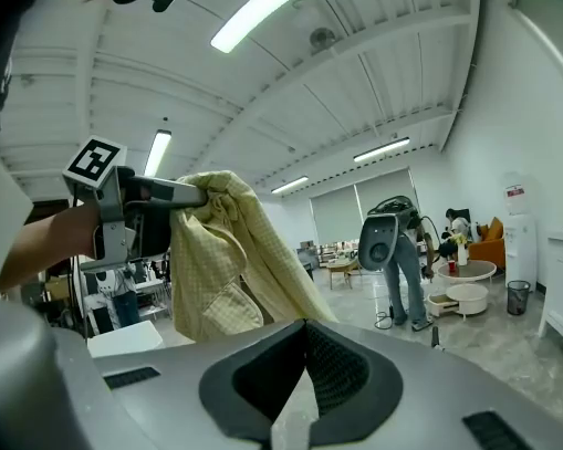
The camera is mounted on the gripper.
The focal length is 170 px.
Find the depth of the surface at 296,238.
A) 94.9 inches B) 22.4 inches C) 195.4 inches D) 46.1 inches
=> C)
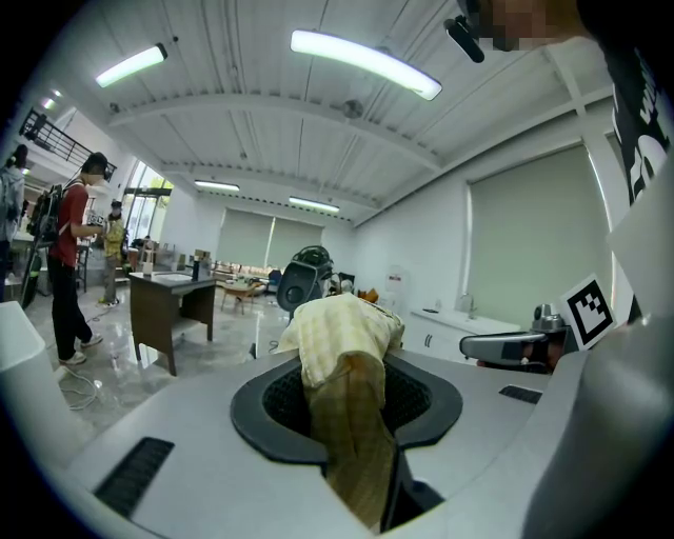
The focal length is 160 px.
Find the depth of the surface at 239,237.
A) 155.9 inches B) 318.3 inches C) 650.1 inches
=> A)
